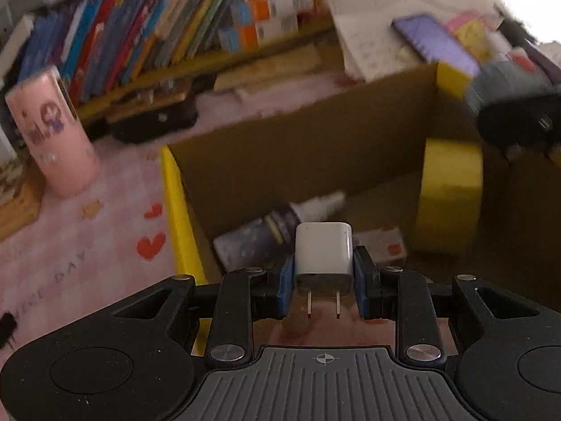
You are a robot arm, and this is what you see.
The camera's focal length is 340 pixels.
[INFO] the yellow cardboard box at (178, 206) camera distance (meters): 0.168
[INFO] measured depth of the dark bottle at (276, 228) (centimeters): 25.4
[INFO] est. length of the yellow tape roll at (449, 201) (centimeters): 8.3
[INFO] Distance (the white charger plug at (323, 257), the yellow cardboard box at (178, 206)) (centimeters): 8.9
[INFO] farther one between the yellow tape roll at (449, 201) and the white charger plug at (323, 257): yellow tape roll
